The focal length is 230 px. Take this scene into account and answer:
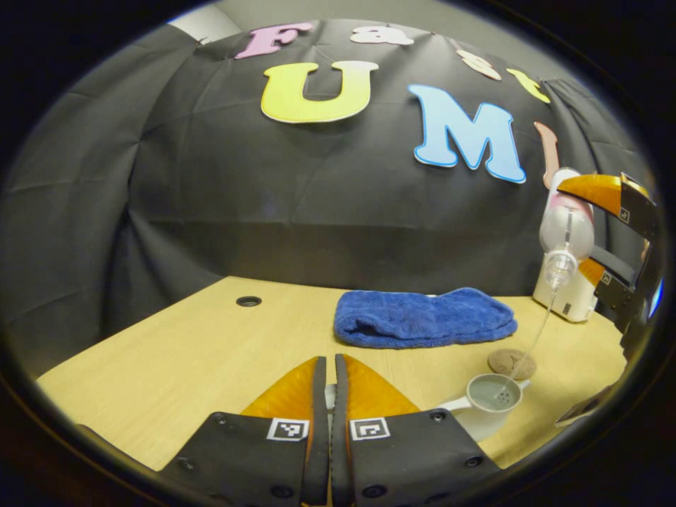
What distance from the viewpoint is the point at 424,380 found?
237mm

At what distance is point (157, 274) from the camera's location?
0.55 m

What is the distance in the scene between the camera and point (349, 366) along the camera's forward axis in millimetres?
108

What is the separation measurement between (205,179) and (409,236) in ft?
1.91

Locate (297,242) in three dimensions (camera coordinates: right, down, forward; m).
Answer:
(-0.106, -0.033, 0.581)

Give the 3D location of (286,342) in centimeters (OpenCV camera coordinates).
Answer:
(-8.1, 16.0, 32.4)

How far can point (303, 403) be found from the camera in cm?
7.2

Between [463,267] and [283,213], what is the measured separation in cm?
52.3

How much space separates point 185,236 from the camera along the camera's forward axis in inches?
22.21

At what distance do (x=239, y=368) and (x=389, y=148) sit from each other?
2.011 feet

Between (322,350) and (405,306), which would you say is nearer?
(322,350)

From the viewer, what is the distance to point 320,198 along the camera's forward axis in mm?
552

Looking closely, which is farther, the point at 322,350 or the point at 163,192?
the point at 163,192

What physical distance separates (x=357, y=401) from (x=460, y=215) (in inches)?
23.28

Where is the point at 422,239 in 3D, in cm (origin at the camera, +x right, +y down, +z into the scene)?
(21.9, -4.1, 55.7)

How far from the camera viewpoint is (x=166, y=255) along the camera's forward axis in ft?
1.81

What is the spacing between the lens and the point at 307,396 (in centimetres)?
7.7

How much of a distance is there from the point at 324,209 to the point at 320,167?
0.13 m

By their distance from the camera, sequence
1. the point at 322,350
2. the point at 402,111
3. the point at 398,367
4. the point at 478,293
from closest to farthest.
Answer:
1. the point at 398,367
2. the point at 322,350
3. the point at 478,293
4. the point at 402,111

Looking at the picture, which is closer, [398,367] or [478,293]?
[398,367]

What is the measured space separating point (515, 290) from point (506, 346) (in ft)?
1.27

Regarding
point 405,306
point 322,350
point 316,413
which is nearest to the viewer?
point 316,413

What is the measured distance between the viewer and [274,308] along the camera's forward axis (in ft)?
1.48
